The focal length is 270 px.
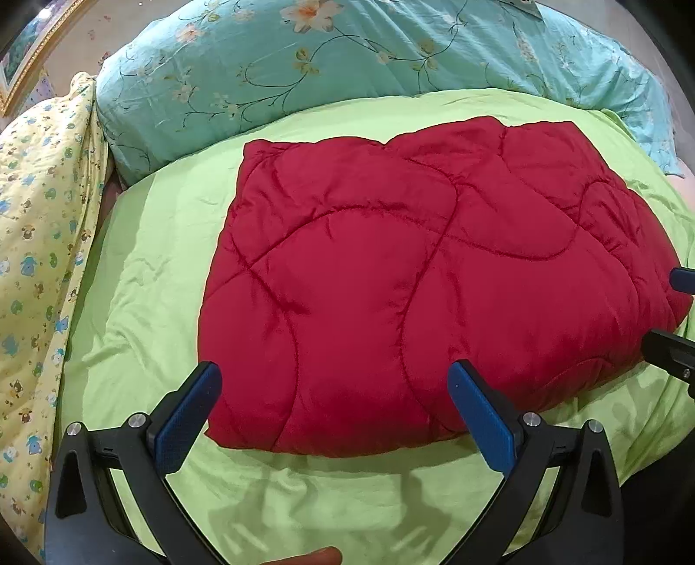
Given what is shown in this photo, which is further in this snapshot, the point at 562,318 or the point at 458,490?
the point at 458,490

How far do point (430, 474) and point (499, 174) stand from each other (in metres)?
0.252

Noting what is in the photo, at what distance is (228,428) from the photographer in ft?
0.492

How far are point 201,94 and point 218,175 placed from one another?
20.8 cm

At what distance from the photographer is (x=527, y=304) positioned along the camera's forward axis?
12.5 cm

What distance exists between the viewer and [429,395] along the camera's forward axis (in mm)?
125

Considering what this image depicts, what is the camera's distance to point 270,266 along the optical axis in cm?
18.9

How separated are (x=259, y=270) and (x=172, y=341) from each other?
17.6 cm

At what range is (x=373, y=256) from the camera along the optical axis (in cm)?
16.7

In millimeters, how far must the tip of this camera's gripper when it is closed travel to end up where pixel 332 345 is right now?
17

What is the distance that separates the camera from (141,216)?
444 mm

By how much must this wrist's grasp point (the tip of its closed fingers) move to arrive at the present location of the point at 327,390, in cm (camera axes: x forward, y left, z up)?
(0.7, 0.4, -2.3)

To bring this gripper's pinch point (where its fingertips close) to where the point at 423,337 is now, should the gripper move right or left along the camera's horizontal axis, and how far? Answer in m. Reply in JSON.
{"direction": "right", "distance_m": 0.048}

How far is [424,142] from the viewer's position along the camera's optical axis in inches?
9.23

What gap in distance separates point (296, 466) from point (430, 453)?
0.357ft

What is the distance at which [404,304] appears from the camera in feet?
0.490

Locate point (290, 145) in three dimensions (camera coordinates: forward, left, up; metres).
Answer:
(0.264, 0.048, 0.151)

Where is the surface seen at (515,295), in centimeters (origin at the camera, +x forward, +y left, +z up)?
(13.0, -10.6, -0.7)

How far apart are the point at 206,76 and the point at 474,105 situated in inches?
21.94

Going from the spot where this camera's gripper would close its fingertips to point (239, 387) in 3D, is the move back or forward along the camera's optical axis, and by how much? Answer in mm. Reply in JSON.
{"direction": "forward", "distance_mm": 21}

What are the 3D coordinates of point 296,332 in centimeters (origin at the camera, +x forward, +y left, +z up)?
(15.9, 2.3, -2.9)

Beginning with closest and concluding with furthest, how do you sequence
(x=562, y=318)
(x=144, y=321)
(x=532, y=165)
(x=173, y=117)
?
(x=562, y=318)
(x=532, y=165)
(x=144, y=321)
(x=173, y=117)

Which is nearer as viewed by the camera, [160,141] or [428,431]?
[428,431]

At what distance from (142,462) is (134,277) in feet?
1.403

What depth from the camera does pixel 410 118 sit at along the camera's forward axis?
420 millimetres

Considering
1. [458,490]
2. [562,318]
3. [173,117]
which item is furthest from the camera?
[173,117]

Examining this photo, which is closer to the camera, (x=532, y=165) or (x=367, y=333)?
(x=367, y=333)
